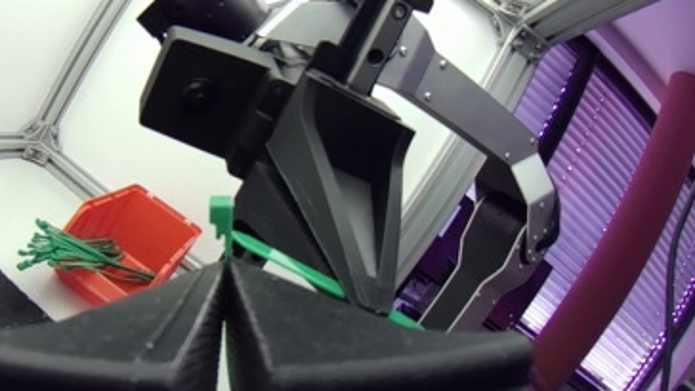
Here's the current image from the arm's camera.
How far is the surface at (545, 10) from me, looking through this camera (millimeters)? 633 mm.
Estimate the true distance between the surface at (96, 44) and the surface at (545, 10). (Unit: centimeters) 84.7 cm.
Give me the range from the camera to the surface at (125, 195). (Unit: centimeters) 61.2 cm.
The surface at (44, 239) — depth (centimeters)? 40.9 cm.
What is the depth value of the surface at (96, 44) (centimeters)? 71.8 cm.
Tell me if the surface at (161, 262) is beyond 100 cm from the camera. No.
